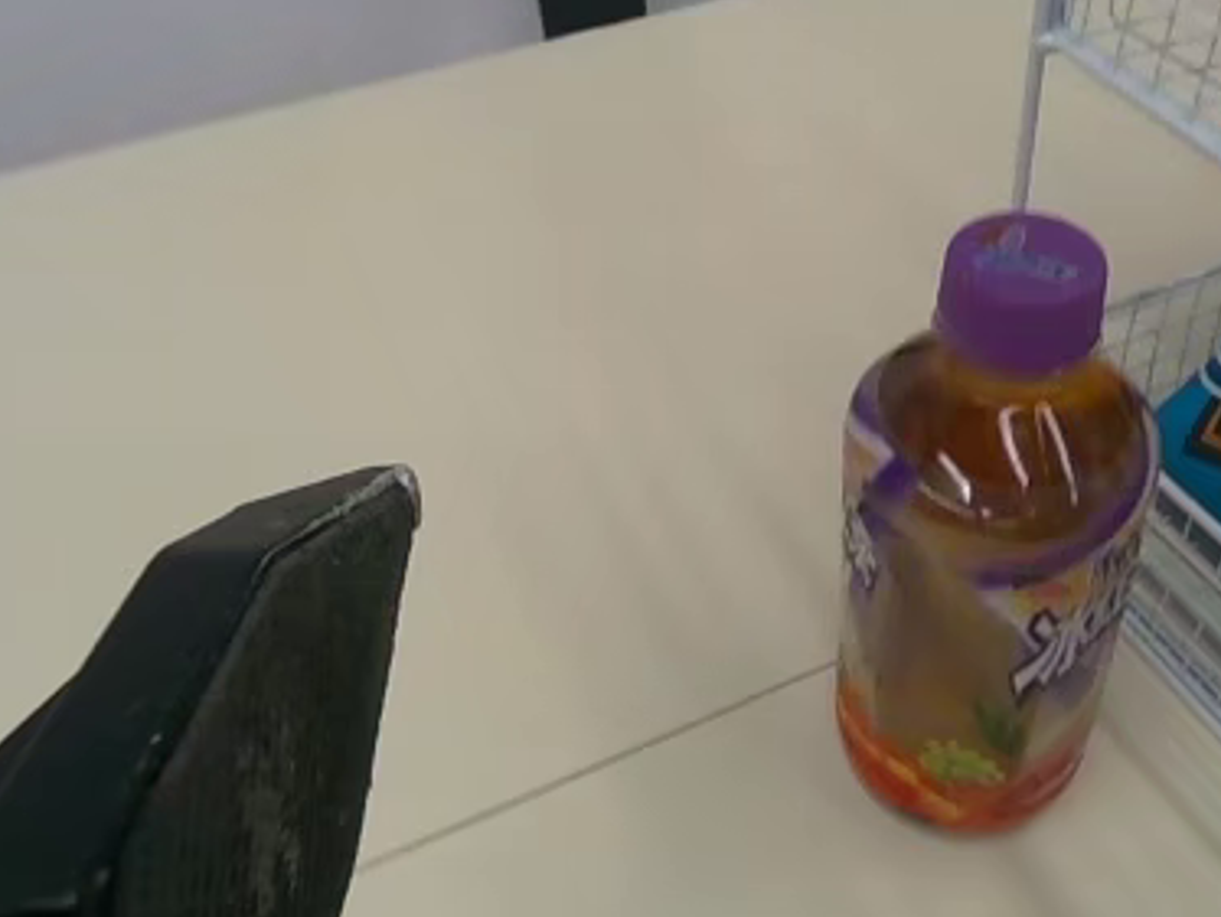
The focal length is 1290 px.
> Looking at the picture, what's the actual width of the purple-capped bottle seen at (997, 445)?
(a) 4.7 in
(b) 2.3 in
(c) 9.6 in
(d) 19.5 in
b
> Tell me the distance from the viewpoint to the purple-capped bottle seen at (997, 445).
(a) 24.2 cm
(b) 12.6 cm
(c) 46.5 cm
a
